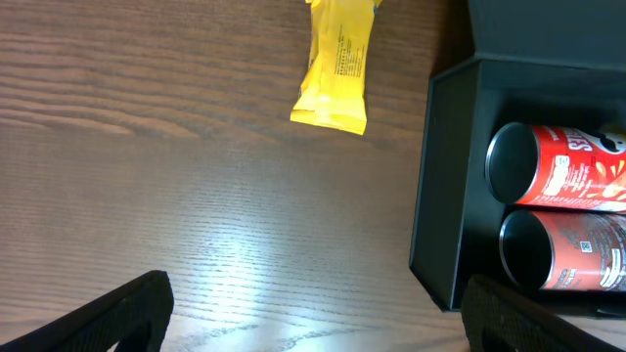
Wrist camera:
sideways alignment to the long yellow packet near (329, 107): Right 1 cm
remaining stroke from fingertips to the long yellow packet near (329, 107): 19 cm
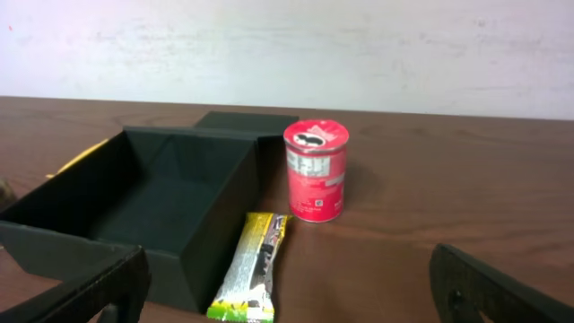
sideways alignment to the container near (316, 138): Right 3 cm
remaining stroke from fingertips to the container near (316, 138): 22 cm
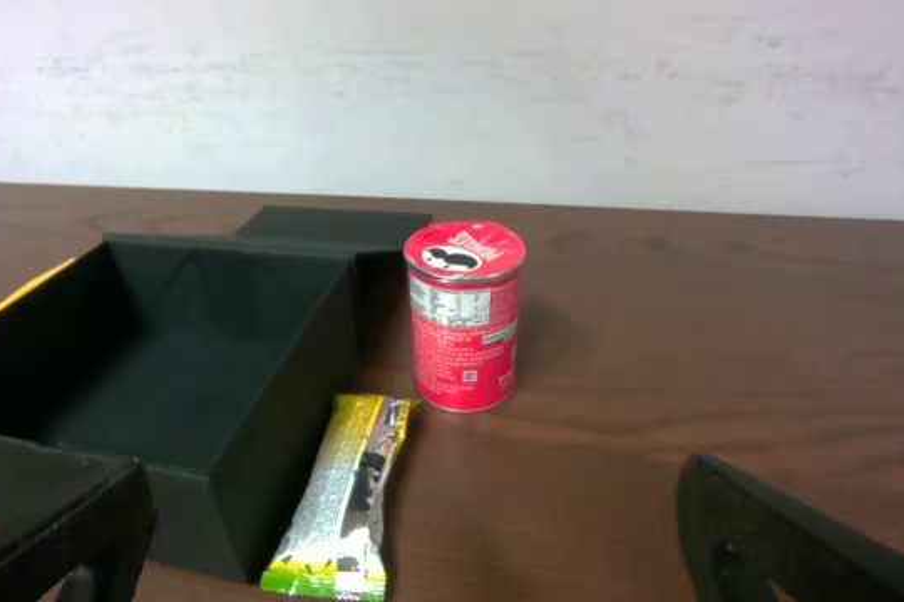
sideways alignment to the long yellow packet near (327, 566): Left 4 cm
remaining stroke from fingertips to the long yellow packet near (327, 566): 10 cm
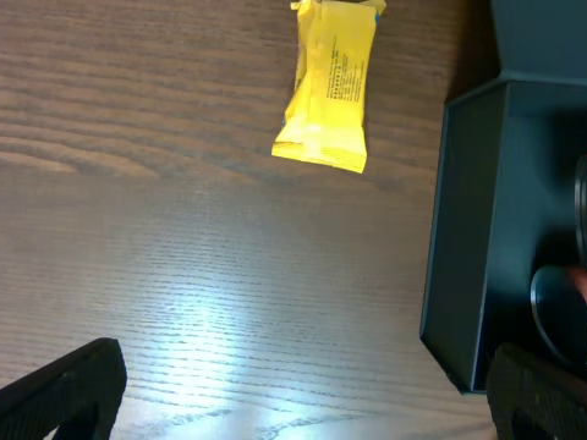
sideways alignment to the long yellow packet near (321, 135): Right 1 cm
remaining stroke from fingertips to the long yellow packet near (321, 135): 19 cm
